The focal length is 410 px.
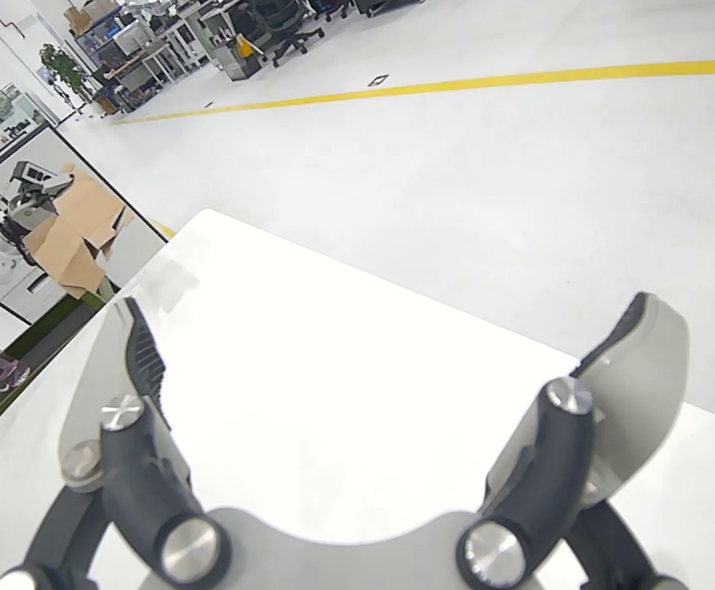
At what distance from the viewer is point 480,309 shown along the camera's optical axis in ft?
3.73

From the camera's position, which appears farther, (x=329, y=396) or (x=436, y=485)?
(x=329, y=396)

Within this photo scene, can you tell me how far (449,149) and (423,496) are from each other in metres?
1.65

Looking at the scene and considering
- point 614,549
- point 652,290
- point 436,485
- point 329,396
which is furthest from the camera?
point 652,290

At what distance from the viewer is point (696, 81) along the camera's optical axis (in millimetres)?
1275

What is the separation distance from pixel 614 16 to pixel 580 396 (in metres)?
2.53

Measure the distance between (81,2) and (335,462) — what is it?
586.4 cm

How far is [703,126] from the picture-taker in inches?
45.18

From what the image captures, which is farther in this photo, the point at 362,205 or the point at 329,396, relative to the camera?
the point at 362,205

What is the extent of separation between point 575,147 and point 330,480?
145.6 centimetres

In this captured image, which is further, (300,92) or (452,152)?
(300,92)

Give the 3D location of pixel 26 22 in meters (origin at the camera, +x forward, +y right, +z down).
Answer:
(4.263, -3.896, -3.180)

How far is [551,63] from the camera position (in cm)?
177.3

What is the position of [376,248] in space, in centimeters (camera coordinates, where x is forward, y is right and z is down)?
(151.2, 7.0, -18.6)

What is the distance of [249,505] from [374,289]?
252mm

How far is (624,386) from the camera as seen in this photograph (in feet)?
0.24

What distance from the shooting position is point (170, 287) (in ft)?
2.29

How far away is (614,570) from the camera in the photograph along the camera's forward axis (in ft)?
0.23

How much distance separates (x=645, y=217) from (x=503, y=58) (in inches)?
55.47

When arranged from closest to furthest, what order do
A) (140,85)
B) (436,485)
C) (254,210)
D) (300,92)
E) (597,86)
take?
(436,485)
(597,86)
(254,210)
(300,92)
(140,85)

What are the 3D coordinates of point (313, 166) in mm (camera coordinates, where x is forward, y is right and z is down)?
(2140, -243, -704)

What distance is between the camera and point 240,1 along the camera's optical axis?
3.08 metres

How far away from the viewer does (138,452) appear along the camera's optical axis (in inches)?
2.87
